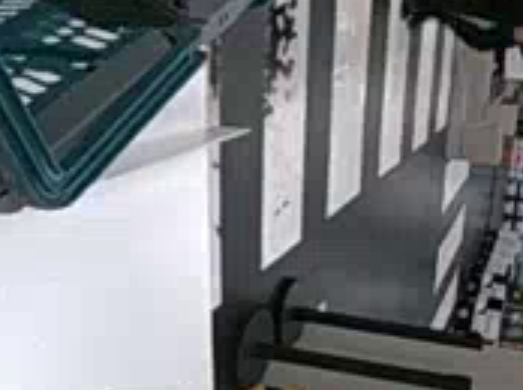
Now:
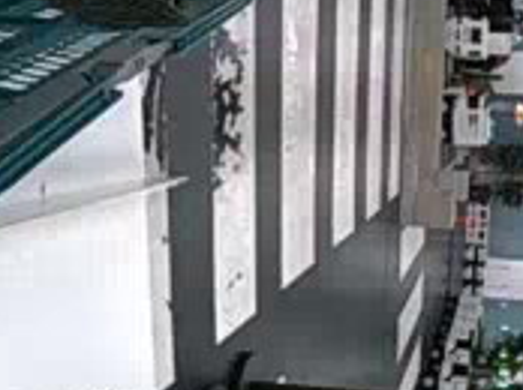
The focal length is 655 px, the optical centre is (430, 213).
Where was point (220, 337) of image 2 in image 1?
[266, 262]
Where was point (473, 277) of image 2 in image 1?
[514, 213]
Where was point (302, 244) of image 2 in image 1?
[348, 174]
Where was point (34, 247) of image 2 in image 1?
[94, 204]
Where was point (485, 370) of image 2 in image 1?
[520, 305]
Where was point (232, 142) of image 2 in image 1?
[284, 68]
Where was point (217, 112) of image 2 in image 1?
[271, 38]
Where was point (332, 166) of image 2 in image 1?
[382, 97]
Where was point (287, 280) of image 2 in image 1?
[332, 209]
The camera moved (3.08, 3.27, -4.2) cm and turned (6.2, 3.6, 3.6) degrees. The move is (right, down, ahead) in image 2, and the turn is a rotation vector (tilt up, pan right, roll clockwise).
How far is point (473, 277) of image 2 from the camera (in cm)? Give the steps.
In image 1: (514, 213)
Lens distortion: small
Without the rotation = (514, 213) rotated by (-6.2, -3.6, -3.6) degrees = (475, 280)
Shift in y = 280 − 277 = 3 px, too small to triangulate
Estimated depth ≈ 1319.7 cm
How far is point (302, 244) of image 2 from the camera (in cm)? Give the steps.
In image 1: (348, 174)
Lens distortion: small
Without the rotation = (348, 174) rotated by (-6.2, -3.6, -3.6) degrees = (306, 251)
Shift in y = 251 − 244 = 7 px, too small to triangulate
Estimated depth ≈ 357.5 cm
